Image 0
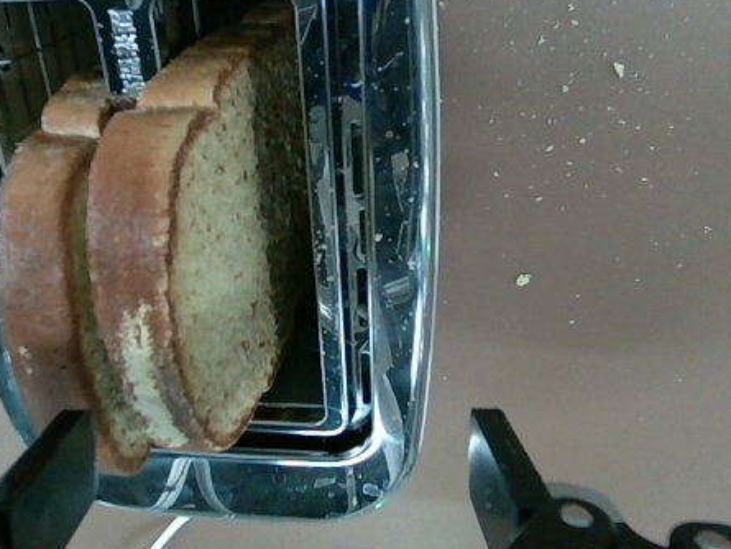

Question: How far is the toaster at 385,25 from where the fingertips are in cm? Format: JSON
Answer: {"result_cm": 10.3}

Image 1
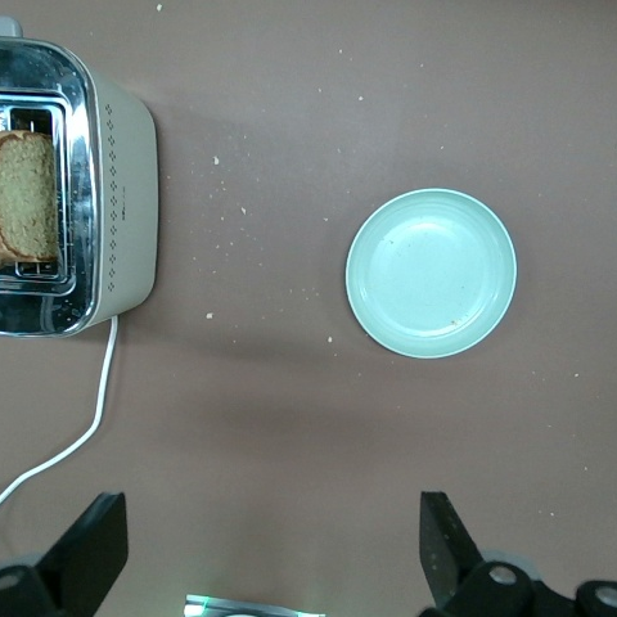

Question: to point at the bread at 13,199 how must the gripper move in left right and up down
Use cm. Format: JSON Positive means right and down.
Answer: {"right_cm": -22.3, "down_cm": -13.3}

